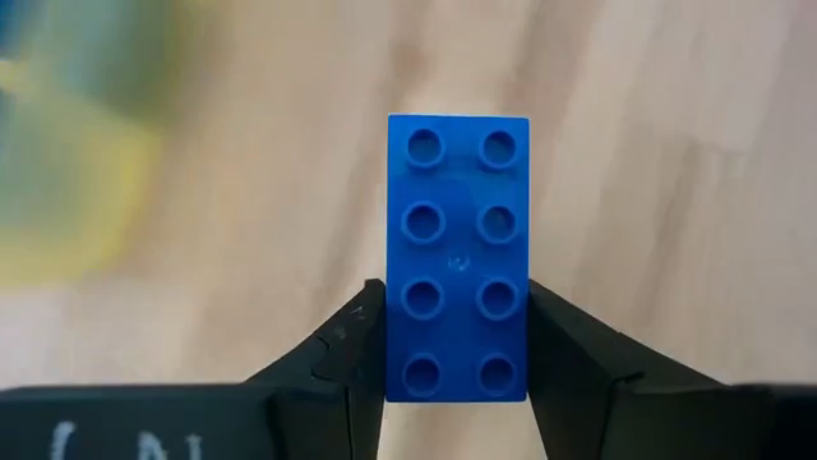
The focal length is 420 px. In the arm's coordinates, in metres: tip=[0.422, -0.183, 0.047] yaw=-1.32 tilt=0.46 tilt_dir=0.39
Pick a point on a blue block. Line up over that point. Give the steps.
Blue block: pixel (456, 256)
Going straight down, the gripper lands at: (449, 305)
Gap right in the image ≈ 0.002 m
Gap up in the image ≈ 0.012 m
Image right, in the arm's axes = (cos(yaw), sin(yaw)) = (cos(-1.32), sin(-1.32)) = (0.248, -0.969)
Image up, in the arm's axes = (-sin(yaw), cos(yaw)) = (0.969, 0.248)
Move = gap right * image right + gap up * image up = 0.002 * (0.248, -0.969) + 0.012 * (0.969, 0.248) = (0.012, 0.001) m
Target = tip + move = (0.422, -0.183) + (0.012, 0.001) = (0.434, -0.182) m
Length of the move = sqrt(0.012^2 + 0.001^2) = 0.012 m
Lined up before moving (within 0.02 m)? 0.012 < 0.02, so yes
